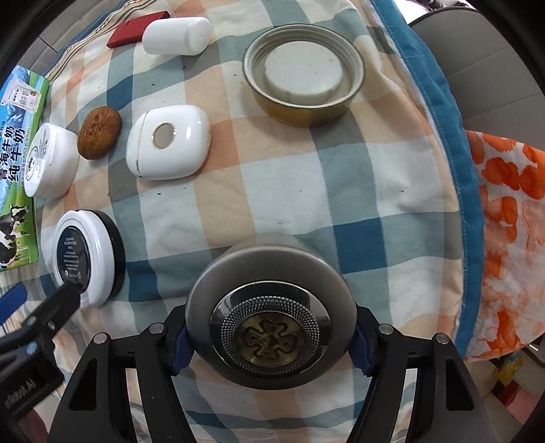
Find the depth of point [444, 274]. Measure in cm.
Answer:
10.2 centimeters
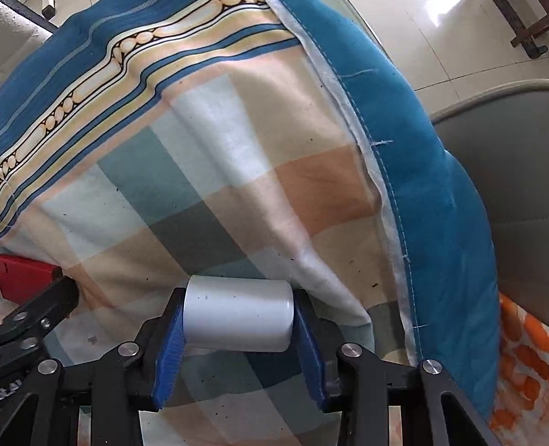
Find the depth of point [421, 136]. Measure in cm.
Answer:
9.2 centimeters
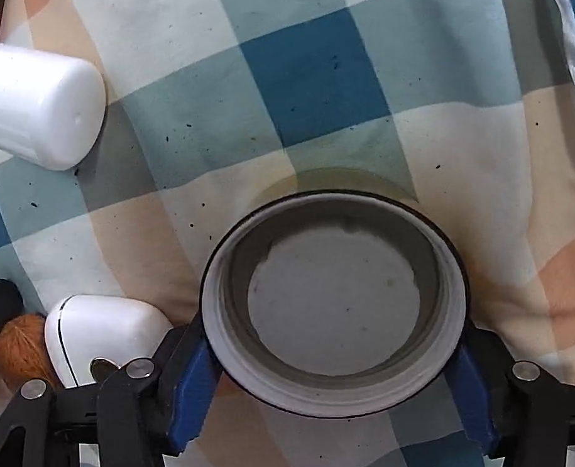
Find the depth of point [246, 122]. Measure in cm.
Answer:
8.7 centimeters
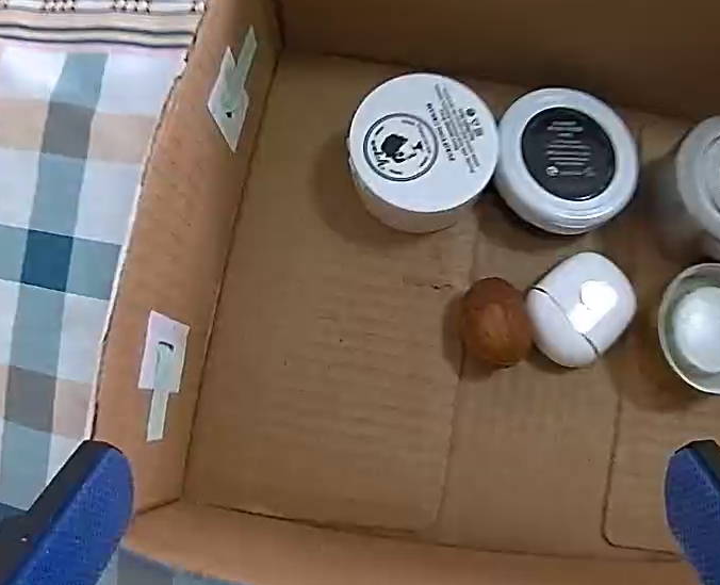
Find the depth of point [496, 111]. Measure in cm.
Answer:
33.0 centimeters
